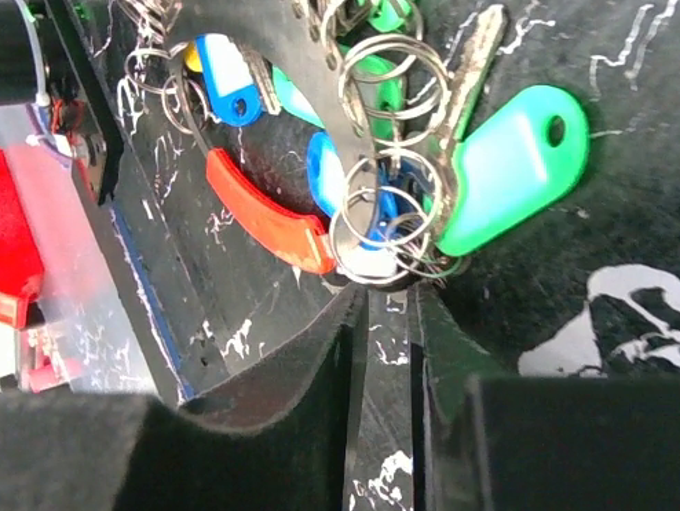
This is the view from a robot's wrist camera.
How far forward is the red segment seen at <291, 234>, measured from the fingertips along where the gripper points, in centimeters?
3.1 cm.
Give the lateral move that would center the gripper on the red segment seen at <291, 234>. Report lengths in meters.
Left: 0.029 m.
